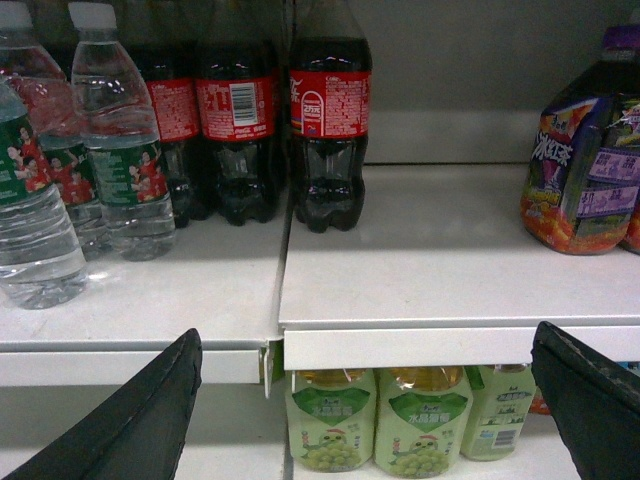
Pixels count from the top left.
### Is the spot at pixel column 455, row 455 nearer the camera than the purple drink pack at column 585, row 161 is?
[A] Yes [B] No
B

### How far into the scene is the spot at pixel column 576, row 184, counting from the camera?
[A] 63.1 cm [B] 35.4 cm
B

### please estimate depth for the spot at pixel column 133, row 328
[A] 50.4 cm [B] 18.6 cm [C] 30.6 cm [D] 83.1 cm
C

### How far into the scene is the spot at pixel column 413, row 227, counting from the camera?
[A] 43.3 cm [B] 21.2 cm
A

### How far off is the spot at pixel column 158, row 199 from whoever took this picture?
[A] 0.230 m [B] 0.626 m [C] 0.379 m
C

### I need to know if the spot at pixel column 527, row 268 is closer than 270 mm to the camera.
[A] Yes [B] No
B

